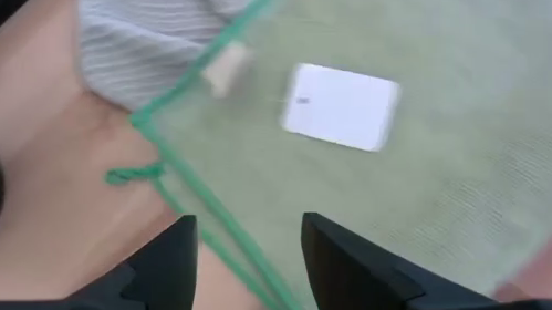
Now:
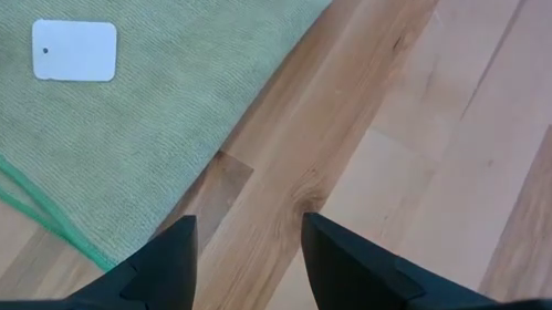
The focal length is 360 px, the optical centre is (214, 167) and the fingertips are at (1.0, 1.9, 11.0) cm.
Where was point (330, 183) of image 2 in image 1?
out of view
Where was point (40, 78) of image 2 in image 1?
[288, 129]
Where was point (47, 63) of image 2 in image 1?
[302, 115]
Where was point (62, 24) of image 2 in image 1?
[333, 74]
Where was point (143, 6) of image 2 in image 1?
[433, 63]
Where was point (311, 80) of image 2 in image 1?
out of view
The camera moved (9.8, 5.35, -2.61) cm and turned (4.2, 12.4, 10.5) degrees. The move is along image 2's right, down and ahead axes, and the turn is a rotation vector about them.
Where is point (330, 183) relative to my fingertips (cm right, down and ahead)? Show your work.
Match in image 1: out of view, so can't triangulate
Depth: about 20.6 cm
Right of the camera = (x - centre x) * depth / focal length = (330 - 214) * 20.6 / 360 = 6.6 cm
Down from the camera = (y - centre y) * depth / focal length = (183 - 167) * 20.6 / 360 = 0.9 cm
From the fingertips = (right, down, depth) - fingertips = (6.6, 0.9, 20.6) - (1.0, 1.9, 11.0) = (5.6, -1.0, 9.6) cm
Between the fingers? no
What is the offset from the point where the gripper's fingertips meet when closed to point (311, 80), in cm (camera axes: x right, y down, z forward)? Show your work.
Match in image 1: out of view, so can't triangulate
Depth: about 22.6 cm
Right of the camera = (x - centre x) * depth / focal length = (311 - 214) * 22.6 / 360 = 6.1 cm
Down from the camera = (y - centre y) * depth / focal length = (80 - 167) * 22.6 / 360 = -5.5 cm
From the fingertips = (right, down, depth) - fingertips = (6.1, -5.5, 22.6) - (1.0, 1.9, 11.0) = (5.1, -7.4, 11.6) cm
Between the fingers? no
